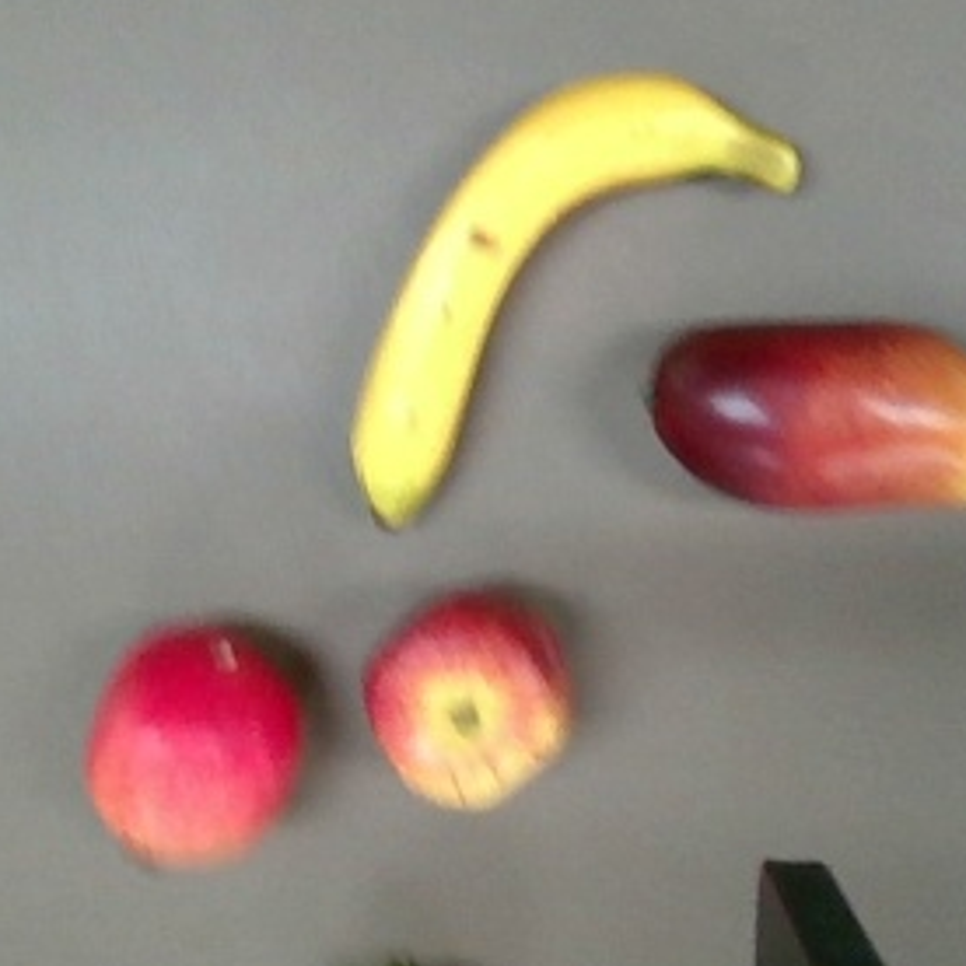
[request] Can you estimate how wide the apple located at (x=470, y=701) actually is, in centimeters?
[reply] The apple located at (x=470, y=701): about 6.7 cm.
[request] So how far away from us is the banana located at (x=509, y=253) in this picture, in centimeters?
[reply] Close to 45.6 cm.
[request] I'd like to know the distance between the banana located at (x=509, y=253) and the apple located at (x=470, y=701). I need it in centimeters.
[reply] Straight line: 14.9 cm.
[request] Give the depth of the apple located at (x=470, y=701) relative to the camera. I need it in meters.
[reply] Approximately 0.443 m.
